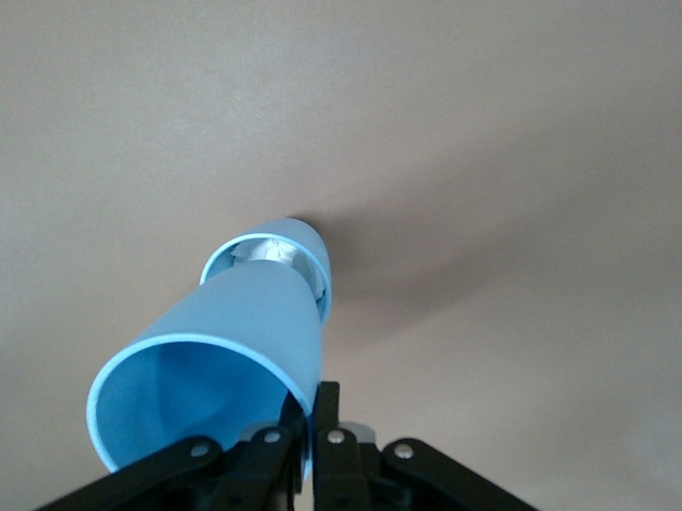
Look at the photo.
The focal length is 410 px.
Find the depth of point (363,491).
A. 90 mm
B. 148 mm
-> A
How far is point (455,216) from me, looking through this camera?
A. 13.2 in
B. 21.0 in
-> A
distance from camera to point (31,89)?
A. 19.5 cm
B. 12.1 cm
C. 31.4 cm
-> C
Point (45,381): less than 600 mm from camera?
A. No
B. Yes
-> B
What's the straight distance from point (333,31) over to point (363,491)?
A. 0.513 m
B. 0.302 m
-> B
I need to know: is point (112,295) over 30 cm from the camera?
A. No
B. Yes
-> B
